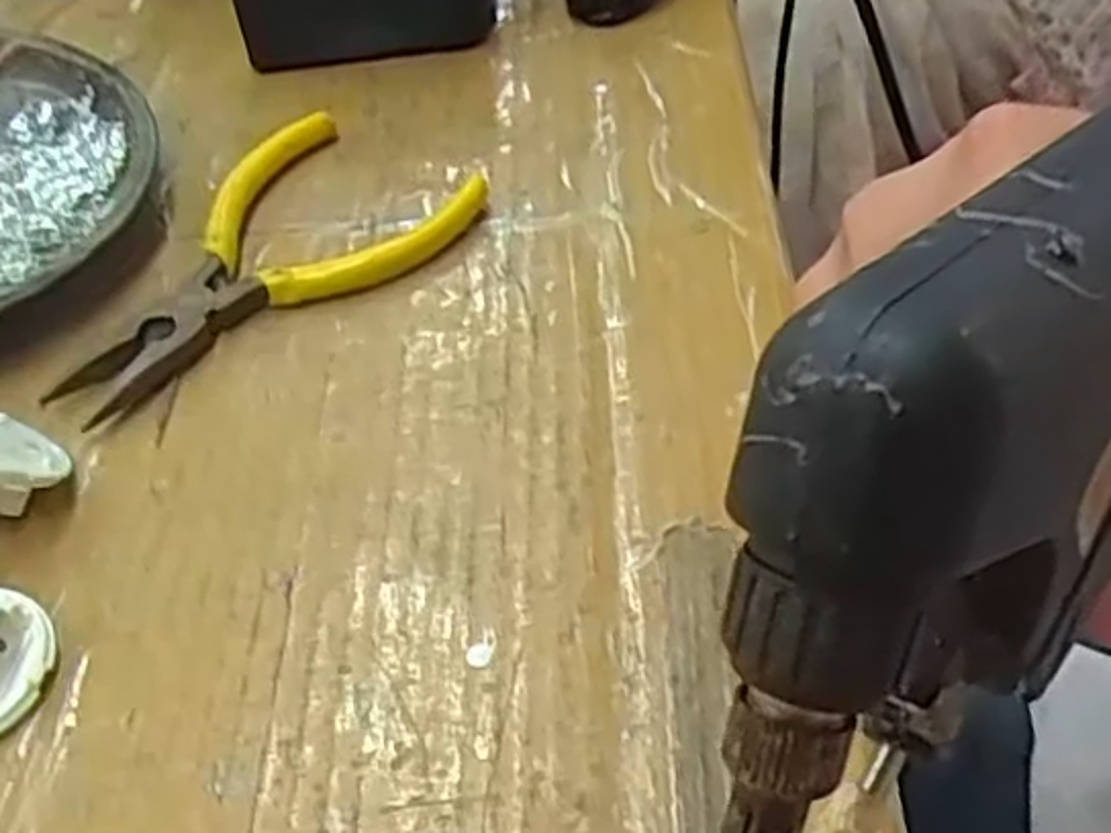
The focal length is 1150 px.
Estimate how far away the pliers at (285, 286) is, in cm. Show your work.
Edges: (41, 398), (486, 177)
Actual size across the view ≈ 12.9 cm
Size in pixels = √((486 − 41)² + (398 − 177)²) = 497 px
Depth = focal length × actual size / size in pixels = 1150 × 12.9 / 497 = 29.8 cm
